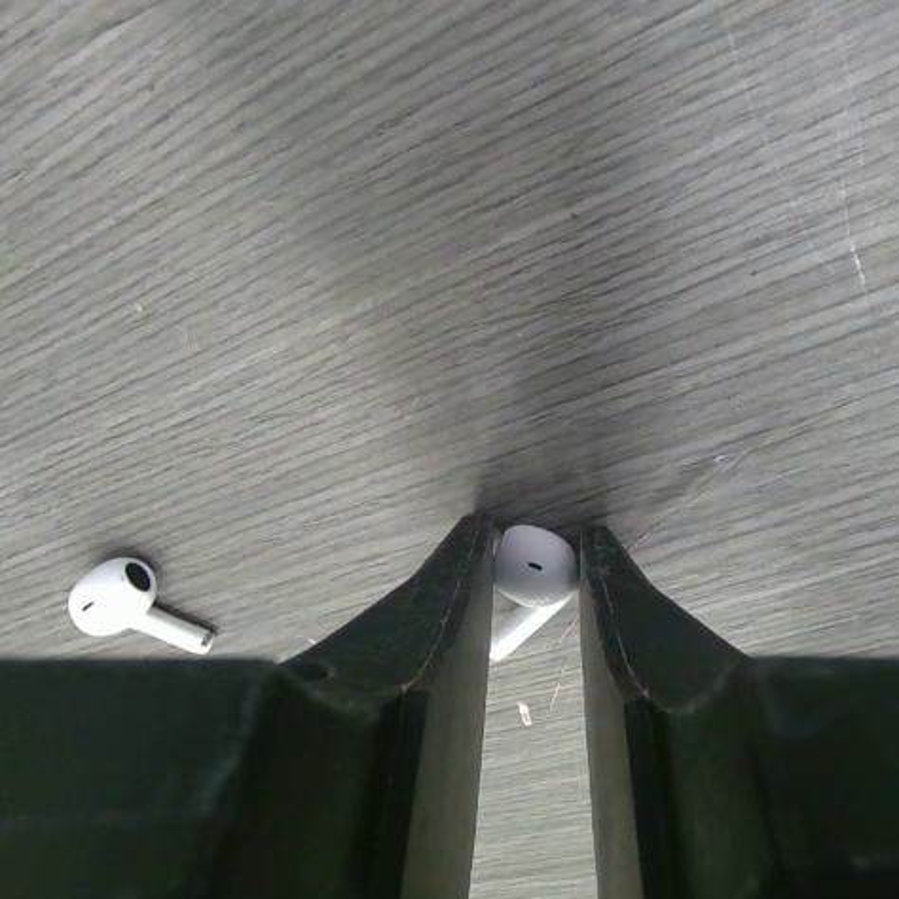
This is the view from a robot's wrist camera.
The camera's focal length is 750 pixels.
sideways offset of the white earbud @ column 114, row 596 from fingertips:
0.091 m left
